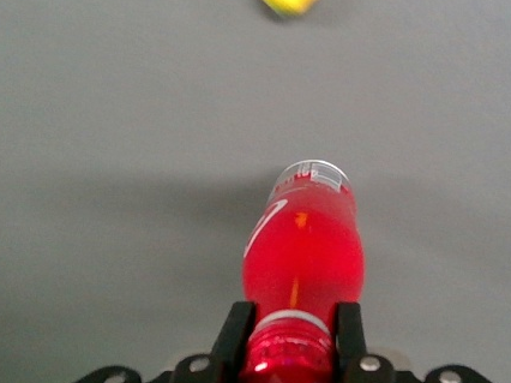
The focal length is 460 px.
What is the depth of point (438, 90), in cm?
35.5
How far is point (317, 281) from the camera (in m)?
0.15
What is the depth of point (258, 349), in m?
0.12
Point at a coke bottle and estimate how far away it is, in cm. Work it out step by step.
Location: (302, 255)
Edges: (249, 301), (354, 302)
Apparent span = √((354 - 249)² + (302 - 301)²) = 105 px
Physical span ≈ 3.4 cm
Depth = focal length × physical span / apparent span = 460 × 3.4 / 105 = 14.9 cm
